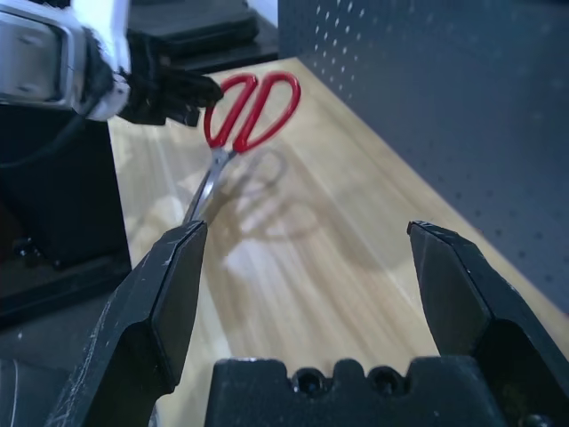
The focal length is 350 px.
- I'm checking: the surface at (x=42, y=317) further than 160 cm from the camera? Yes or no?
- No
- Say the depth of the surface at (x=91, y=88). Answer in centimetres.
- About 22.1 cm from the camera.
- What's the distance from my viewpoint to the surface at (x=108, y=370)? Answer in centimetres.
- Roughly 7.1 cm from the viewpoint.
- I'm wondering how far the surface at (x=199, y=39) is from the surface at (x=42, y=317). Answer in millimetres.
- roughly 764 mm
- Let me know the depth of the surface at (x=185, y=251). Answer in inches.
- The camera is 4.2 in from the surface at (x=185, y=251).
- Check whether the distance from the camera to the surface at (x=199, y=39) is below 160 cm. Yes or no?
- Yes
